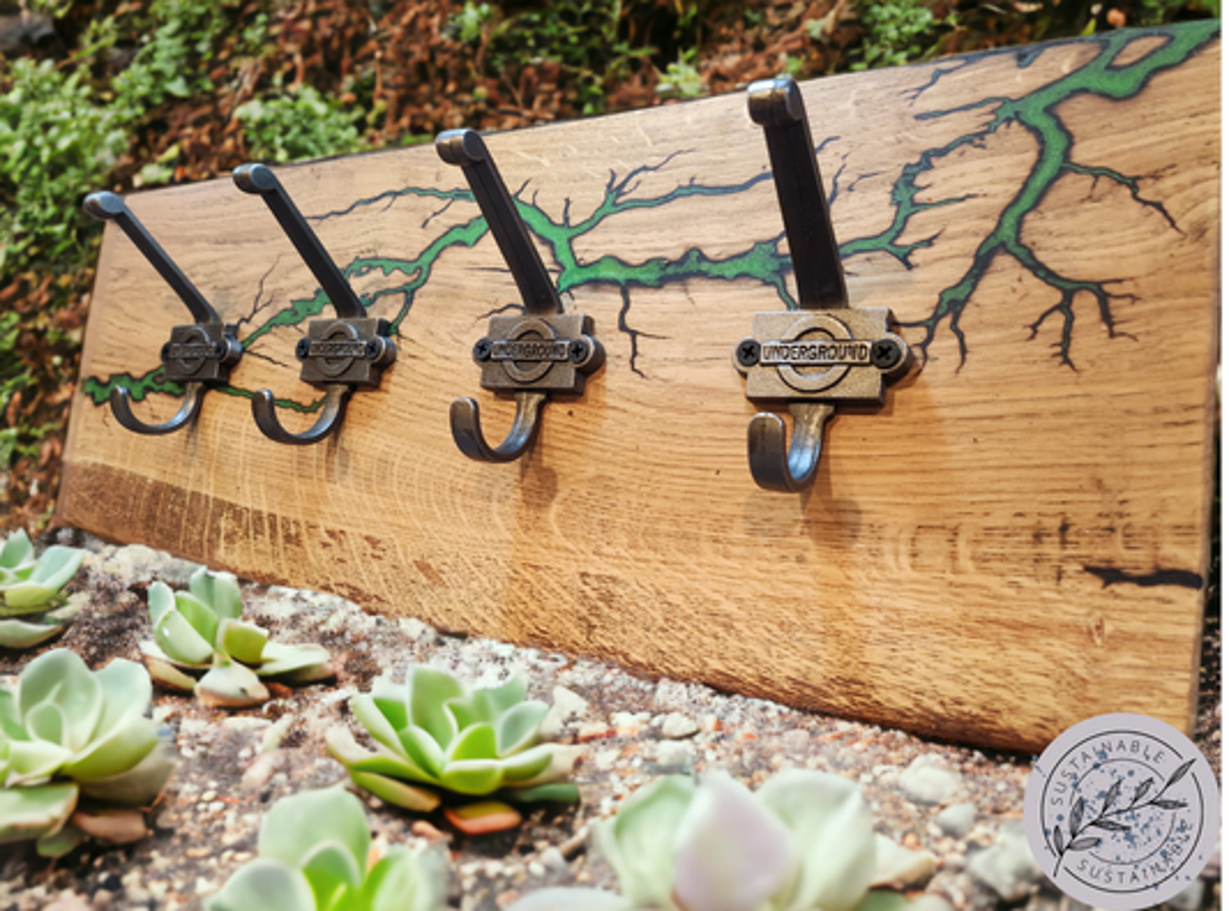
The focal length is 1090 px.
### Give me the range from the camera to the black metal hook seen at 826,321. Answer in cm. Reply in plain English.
Looks like 41 centimeters.

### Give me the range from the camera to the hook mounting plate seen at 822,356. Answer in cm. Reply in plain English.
Looks like 40 centimeters.

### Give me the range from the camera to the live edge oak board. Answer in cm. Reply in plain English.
Looks like 44 centimeters.

